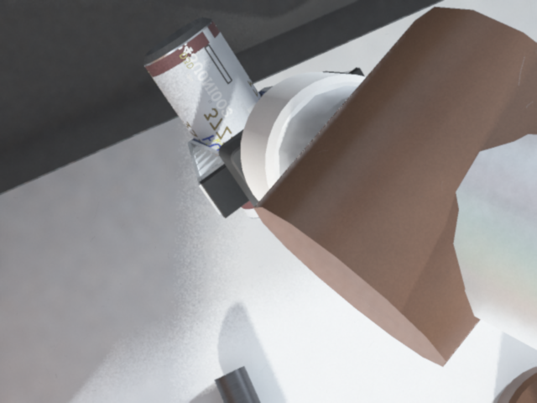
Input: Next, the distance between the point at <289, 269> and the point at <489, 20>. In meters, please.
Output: 0.420 metres
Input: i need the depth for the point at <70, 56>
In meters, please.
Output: 0.562 metres
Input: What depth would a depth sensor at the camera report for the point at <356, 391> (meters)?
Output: 0.628 metres
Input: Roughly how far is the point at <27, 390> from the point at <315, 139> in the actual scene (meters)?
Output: 0.457 metres
